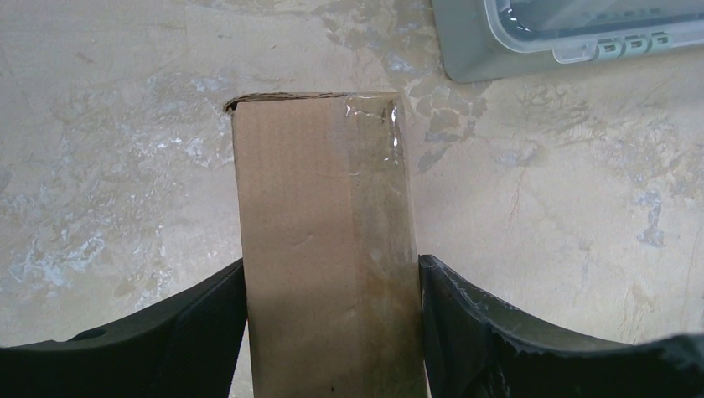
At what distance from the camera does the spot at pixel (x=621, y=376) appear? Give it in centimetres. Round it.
4 centimetres

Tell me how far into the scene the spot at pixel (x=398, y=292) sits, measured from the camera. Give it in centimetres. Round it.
12 centimetres

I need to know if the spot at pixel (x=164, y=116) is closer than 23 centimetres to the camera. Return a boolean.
false

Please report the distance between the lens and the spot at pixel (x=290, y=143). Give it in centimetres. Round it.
12 centimetres

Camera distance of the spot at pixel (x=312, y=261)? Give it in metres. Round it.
0.12 metres

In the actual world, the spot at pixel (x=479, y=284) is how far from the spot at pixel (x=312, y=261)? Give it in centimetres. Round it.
25 centimetres

